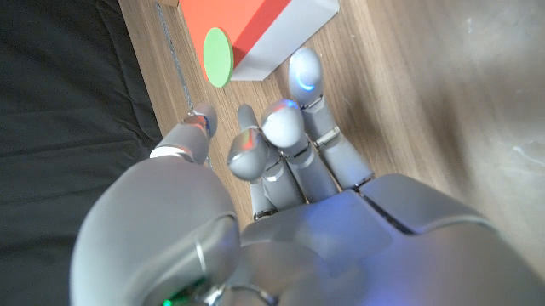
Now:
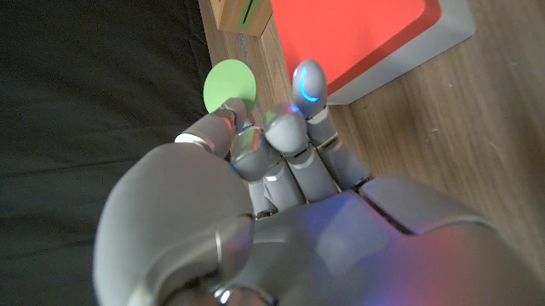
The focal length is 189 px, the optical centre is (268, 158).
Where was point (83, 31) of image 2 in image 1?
out of view
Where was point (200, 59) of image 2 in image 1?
[115, 31]
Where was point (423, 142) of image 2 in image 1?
hidden
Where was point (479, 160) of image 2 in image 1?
[342, 114]
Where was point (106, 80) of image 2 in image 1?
out of view
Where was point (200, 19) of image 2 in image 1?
out of view
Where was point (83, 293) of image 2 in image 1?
out of view
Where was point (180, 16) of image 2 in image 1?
out of view
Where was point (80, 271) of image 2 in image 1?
out of view
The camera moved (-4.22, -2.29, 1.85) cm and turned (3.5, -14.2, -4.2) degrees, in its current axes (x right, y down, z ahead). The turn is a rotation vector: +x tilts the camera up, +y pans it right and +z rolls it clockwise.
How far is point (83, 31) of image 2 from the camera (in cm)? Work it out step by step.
Match in image 1: out of view, so can't triangulate
Depth ≈ 55.3 cm
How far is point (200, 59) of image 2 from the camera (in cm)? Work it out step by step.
Match in image 1: (115, 31)
Lens distortion: small, but non-square pixels can throw off triangulation
Depth ≈ 68.7 cm
